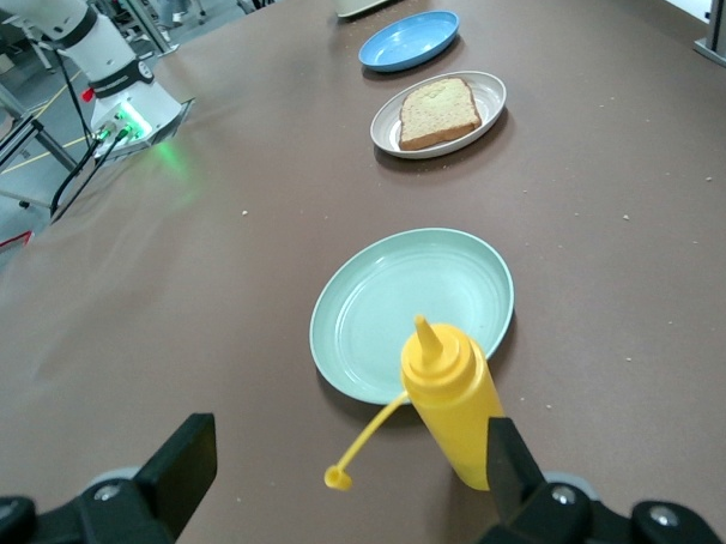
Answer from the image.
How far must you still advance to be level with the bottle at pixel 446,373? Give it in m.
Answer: 0.065 metres
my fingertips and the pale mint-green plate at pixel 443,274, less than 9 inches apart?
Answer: no
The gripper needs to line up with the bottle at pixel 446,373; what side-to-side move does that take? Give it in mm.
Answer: 41 millimetres right
